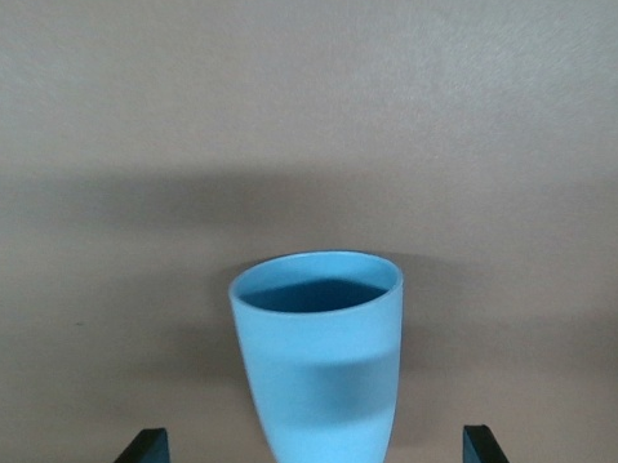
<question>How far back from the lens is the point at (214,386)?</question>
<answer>29 centimetres</answer>
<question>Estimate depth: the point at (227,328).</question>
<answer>28 centimetres</answer>
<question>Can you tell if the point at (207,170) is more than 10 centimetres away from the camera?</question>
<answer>yes</answer>
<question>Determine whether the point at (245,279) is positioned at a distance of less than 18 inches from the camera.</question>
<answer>yes</answer>
